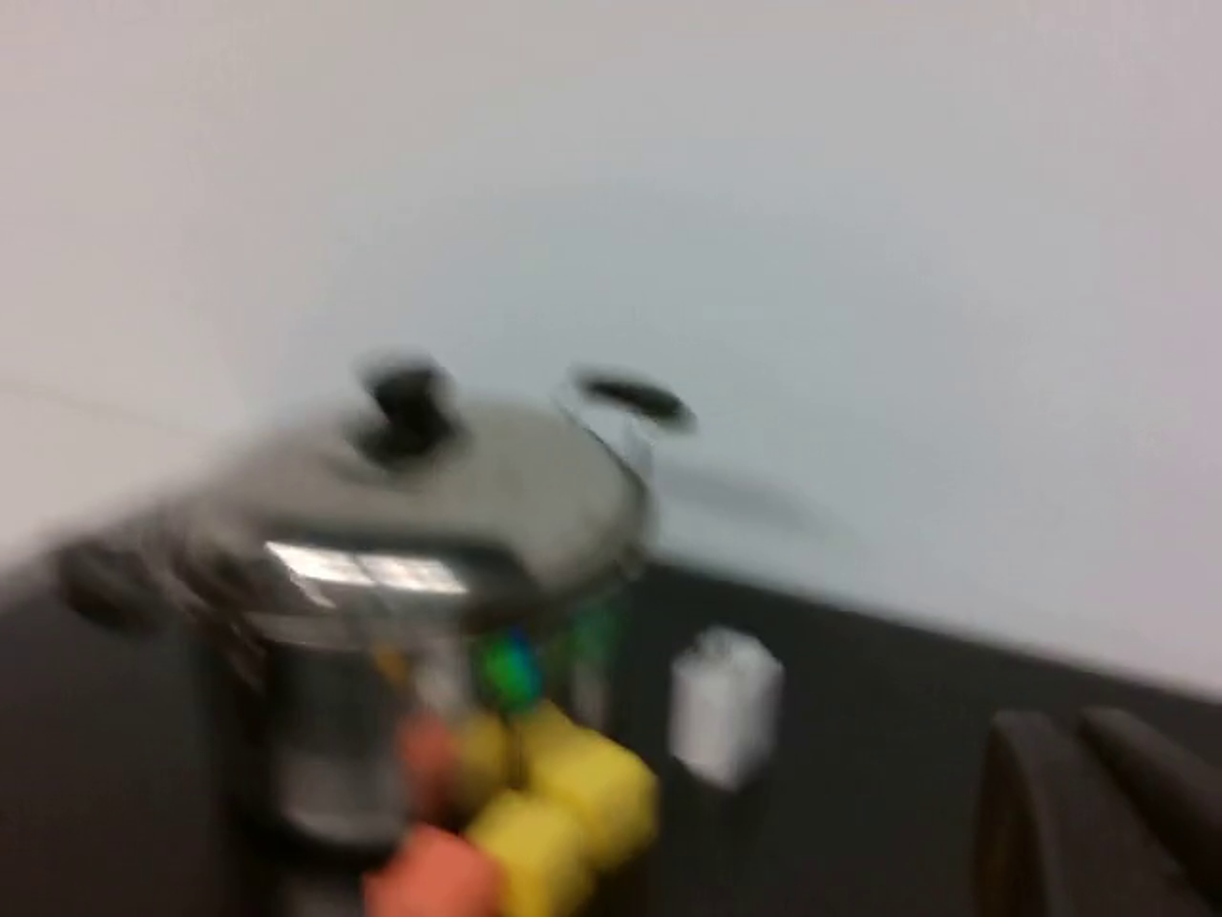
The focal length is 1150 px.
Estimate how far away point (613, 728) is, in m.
0.60
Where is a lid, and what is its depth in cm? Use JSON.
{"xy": [426, 511], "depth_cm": 51.0}
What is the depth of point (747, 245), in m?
0.70
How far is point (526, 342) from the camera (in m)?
0.81
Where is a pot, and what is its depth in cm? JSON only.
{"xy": [426, 553], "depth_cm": 47.8}
